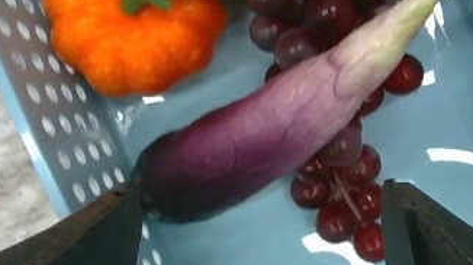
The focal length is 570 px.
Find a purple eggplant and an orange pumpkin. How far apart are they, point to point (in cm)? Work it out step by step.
Purple eggplant: pixel (196, 171), depth ≈ 24.0 cm
Orange pumpkin: pixel (134, 41), depth ≈ 24.4 cm
Offset in the image plane ≈ 6.2 cm
Depth offset = 24.4 - 24.0 = 0.4 cm
Distance = sqrt(offset in the image plane^2 + depth offset^2) = sqrt(6.2^2 + 0.4^2) = 6.2 cm
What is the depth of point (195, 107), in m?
0.299
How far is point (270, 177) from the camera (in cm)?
23.7
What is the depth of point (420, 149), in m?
0.298
